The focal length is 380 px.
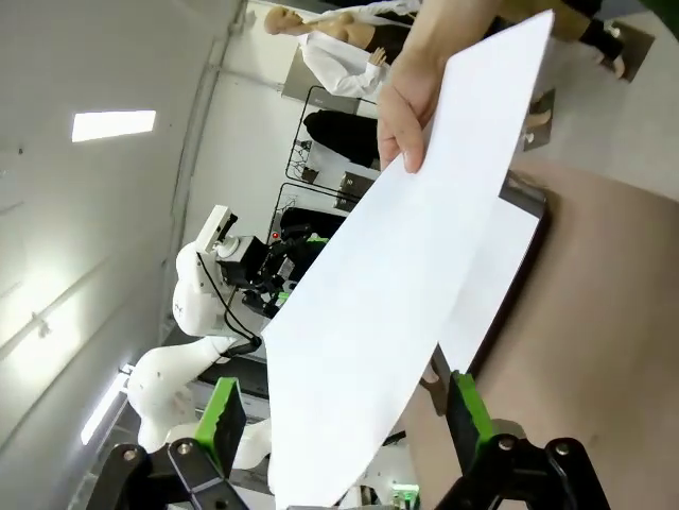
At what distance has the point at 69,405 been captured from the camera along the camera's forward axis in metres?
2.353

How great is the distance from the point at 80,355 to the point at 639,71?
157.13 inches

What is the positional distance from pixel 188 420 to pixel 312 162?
3.675 meters

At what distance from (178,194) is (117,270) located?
1.401 m

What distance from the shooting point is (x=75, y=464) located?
95.66 inches

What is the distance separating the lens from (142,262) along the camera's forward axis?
3559 millimetres

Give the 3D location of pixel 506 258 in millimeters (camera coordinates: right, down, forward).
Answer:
(258, -13, 563)

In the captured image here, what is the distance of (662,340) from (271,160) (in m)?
4.317

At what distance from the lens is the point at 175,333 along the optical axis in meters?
4.737

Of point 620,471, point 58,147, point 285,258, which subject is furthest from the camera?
point 58,147

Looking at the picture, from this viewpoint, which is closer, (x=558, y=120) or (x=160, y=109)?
(x=558, y=120)

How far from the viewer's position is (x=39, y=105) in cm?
141.7

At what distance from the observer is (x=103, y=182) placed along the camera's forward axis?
2.403 meters

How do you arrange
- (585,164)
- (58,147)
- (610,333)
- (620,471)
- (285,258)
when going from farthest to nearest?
(58,147)
(585,164)
(285,258)
(610,333)
(620,471)

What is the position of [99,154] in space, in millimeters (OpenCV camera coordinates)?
(-1702, -789, 2227)

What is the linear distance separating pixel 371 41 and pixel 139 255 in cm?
291.5

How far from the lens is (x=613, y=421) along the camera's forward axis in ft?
0.905

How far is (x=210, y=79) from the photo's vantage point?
12.355 feet

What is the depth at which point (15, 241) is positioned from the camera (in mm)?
1533

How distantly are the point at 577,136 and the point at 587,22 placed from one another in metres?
0.608

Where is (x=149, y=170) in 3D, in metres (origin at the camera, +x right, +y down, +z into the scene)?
(-1.782, -0.893, 3.158)

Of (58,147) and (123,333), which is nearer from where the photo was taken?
(58,147)

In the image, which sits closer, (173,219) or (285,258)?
(285,258)
